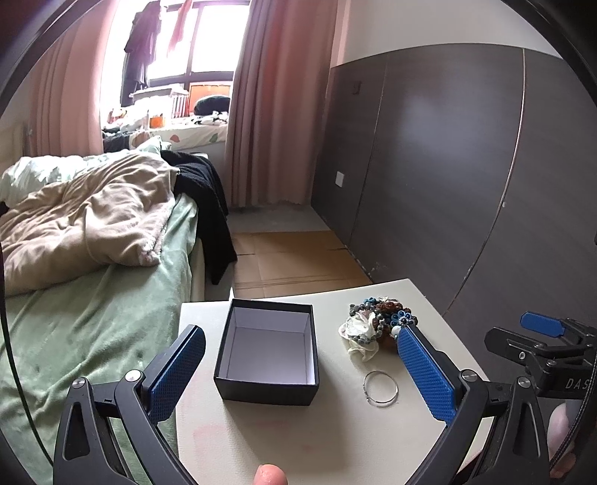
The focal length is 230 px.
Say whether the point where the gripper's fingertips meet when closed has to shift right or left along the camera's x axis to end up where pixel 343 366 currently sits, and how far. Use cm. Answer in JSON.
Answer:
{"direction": "right", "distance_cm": 5.8}

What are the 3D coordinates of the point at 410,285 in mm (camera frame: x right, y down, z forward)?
(228, 54, 436)

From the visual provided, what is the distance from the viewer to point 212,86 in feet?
5.571

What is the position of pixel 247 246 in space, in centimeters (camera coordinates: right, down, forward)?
(-30.3, -7.3, 130.7)

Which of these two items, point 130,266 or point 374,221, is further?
point 374,221

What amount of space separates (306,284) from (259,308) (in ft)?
2.669

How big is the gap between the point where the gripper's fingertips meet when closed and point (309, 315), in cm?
16.2

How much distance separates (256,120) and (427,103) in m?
1.070

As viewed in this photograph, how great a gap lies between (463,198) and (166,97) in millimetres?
1908

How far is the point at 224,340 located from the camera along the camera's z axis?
0.781 ft

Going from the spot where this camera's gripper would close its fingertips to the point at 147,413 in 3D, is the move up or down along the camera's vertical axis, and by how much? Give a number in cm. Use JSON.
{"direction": "down", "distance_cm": 1.6}

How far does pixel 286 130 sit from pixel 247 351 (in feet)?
5.045

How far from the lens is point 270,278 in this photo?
1.102 m

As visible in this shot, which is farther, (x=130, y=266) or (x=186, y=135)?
(x=186, y=135)

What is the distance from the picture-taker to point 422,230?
2.638 ft

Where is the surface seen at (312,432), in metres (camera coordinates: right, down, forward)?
(0.014, 0.192, 0.201)

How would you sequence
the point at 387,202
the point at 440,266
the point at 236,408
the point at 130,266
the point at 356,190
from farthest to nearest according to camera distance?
the point at 356,190 → the point at 387,202 → the point at 440,266 → the point at 130,266 → the point at 236,408

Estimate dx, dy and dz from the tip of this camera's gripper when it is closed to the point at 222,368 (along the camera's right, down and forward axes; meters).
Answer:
(-0.085, 0.086, 0.093)

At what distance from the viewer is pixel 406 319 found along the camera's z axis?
0.323 meters

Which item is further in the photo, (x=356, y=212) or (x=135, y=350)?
(x=356, y=212)

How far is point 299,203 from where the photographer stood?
1.782 meters

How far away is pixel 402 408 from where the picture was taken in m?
0.227

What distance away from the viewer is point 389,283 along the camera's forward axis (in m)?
0.437

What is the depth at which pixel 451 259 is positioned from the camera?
67.7 centimetres

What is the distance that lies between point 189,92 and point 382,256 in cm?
234.4

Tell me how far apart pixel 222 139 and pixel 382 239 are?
4.153ft

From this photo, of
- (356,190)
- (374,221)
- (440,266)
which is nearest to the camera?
(440,266)
